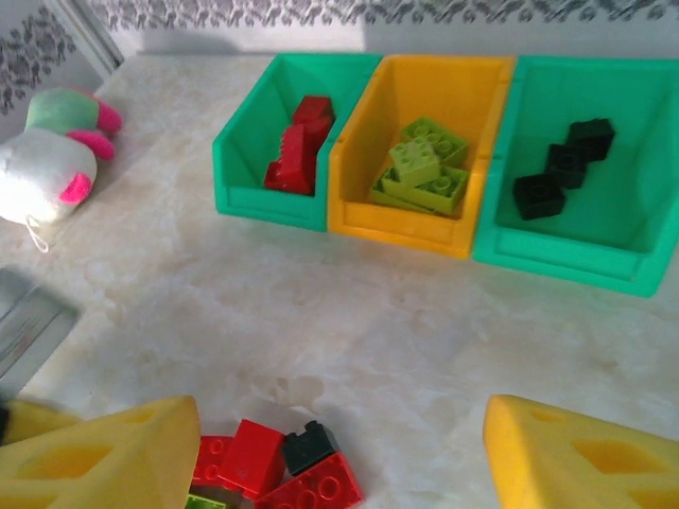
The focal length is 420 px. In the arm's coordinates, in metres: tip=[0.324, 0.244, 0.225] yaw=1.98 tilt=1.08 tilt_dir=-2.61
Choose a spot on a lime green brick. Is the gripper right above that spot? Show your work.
Lime green brick: at (449, 145)
Going straight down, the gripper lands at: (420, 502)
Error right in the image ≈ 0.063 m
Error up in the image ≈ 0.287 m
Image right, in the arm's axes = (cos(yaw), sin(yaw)) = (cos(1.98), sin(1.98)) = (-0.398, 0.917)
Image up, in the arm's axes = (-sin(yaw), cos(yaw)) = (-0.917, -0.398)
Move = error right × image right + error up × image up = 0.063 × (-0.398, 0.917) + 0.287 × (-0.917, -0.398) = (-0.288, -0.056) m
New position = tip + move = (0.324, 0.244) + (-0.288, -0.056) = (0.036, 0.188) m
Distance to move = √((-0.288)² + (-0.056)²) = 0.293 m
Lined up (within 0.02 m)? 0.293 ≥ 0.02, so no
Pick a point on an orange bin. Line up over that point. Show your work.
Orange bin: at (456, 90)
Going straight down, the gripper lands at: (420, 502)
Error right in the image ≈ 0.078 m
Error up in the image ≈ 0.327 m
Image right, in the arm's axes = (cos(yaw), sin(yaw)) = (cos(1.98), sin(1.98)) = (-0.398, 0.917)
Image up, in the arm's axes = (-sin(yaw), cos(yaw)) = (-0.917, -0.398)
Move = error right × image right + error up × image up = 0.078 × (-0.398, 0.917) + 0.327 × (-0.917, -0.398) = (-0.331, -0.059) m
New position = tip + move = (0.324, 0.244) + (-0.331, -0.059) = (-0.007, 0.185) m
Distance to move = √((-0.331)² + (-0.059)²) = 0.336 m
Already lined up (within 0.02 m)? 0.336 ≥ 0.02, so no
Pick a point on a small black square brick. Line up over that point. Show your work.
Small black square brick: at (538, 195)
Going straight down, the gripper lands at: (420, 502)
Error right in the image ≈ 0.123 m
Error up in the image ≈ 0.210 m
Image right, in the arm's axes = (cos(yaw), sin(yaw)) = (cos(1.98), sin(1.98)) = (-0.398, 0.917)
Image up, in the arm's axes = (-sin(yaw), cos(yaw)) = (-0.917, -0.398)
Move = error right × image right + error up × image up = 0.123 × (-0.398, 0.917) + 0.210 × (-0.917, -0.398) = (-0.242, 0.029) m
New position = tip + move = (0.324, 0.244) + (-0.242, 0.029) = (0.082, 0.273) m
Distance to move = √((-0.242)² + 0.029²) = 0.244 m
Already lined up (within 0.02 m)? 0.244 ≥ 0.02, so no
